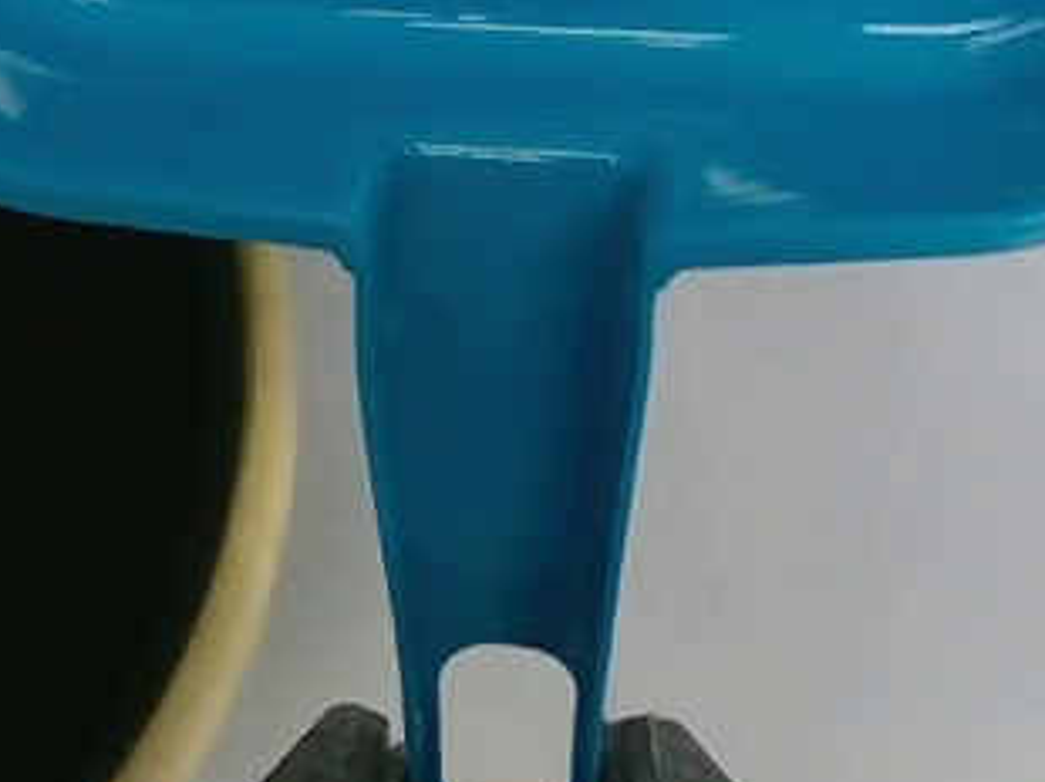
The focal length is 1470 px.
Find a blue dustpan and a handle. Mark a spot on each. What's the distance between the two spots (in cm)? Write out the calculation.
Blue dustpan: at (564, 25), depth ≈ 11.1 cm
Handle: at (503, 261), depth ≈ 10.4 cm
Difference in the image plane ≈ 2.0 cm
Depth difference = 11.1 - 10.4 = 0.7 cm
Total distance = sqrt(difference in the image plane^2 + depth difference^2) = sqrt(2.0^2 + 0.7^2) = 2.1 cm
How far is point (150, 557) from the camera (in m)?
0.278
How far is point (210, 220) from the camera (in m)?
0.099
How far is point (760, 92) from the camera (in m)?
0.110
